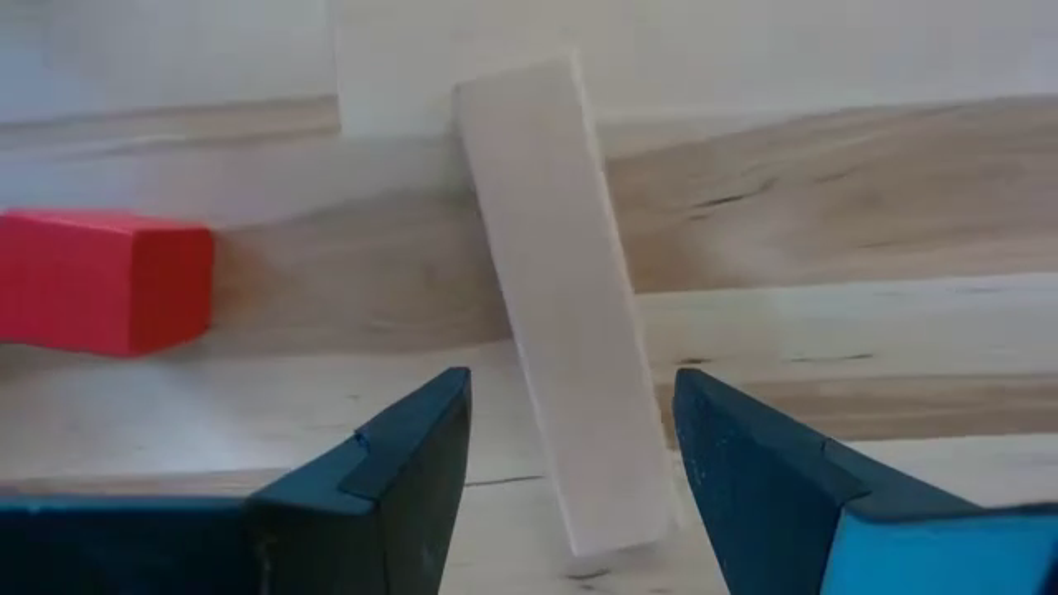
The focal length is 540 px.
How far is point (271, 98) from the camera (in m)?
0.14
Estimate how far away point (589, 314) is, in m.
0.14
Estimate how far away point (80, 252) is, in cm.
11.6
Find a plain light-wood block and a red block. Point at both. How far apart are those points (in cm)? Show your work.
Plain light-wood block: pixel (531, 142), depth: about 13.3 cm
Red block: pixel (104, 270), depth: about 11.7 cm
Difference across the image: about 10.0 cm
Depth difference = 13.3 - 11.7 = 1.6 cm
Distance = sqrt(difference across the image^2 + depth difference^2) = sqrt(10.0^2 + 1.6^2) = 10.1 cm
